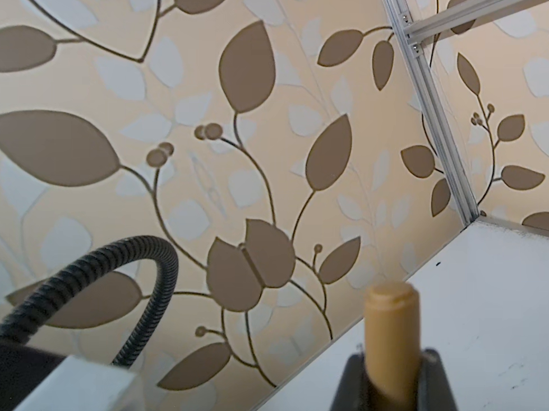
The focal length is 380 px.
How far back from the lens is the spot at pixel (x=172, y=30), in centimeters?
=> ~65 cm.
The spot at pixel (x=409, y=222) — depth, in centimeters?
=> ~81 cm.
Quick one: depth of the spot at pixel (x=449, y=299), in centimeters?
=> ~62 cm.
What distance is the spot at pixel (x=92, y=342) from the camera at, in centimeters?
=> ~69 cm.
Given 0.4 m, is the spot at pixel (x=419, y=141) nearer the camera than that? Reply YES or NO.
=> NO.
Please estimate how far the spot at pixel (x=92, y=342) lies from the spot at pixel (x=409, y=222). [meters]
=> ~0.58 m.
